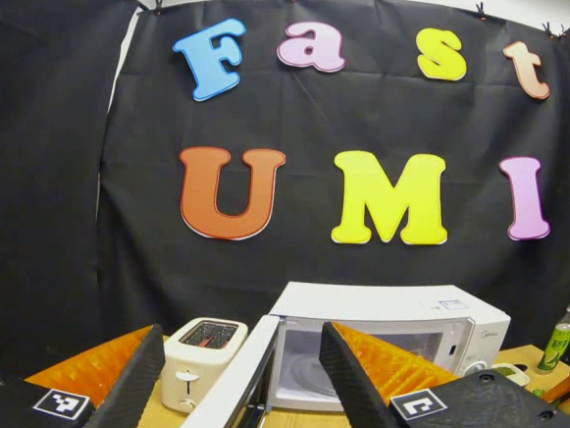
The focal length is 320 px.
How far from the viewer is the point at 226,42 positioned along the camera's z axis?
3.018ft

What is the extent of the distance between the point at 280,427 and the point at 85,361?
0.46m

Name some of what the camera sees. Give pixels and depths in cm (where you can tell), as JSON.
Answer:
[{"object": "microwave", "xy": [387, 337]}, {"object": "white toaster", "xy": [200, 361], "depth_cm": 42.0}]

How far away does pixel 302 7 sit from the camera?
2.984 feet

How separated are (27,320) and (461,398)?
38.37 inches

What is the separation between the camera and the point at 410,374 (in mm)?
95

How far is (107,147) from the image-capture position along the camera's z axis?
2.845ft

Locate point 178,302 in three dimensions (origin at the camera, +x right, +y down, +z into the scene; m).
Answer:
(-0.315, 0.309, 0.872)

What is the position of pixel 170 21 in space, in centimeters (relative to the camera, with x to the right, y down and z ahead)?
(-42.4, -84.1, 93.2)

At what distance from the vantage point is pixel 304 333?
1.436ft

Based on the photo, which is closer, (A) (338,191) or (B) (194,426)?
(B) (194,426)

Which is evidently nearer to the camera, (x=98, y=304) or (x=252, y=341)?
(x=252, y=341)

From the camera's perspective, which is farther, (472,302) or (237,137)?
(237,137)

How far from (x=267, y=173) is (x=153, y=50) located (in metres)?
0.68

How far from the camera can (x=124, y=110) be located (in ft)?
2.92

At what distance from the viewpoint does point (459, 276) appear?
2.648ft

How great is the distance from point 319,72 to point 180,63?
48.2 cm

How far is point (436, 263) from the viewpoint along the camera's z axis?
0.83 m
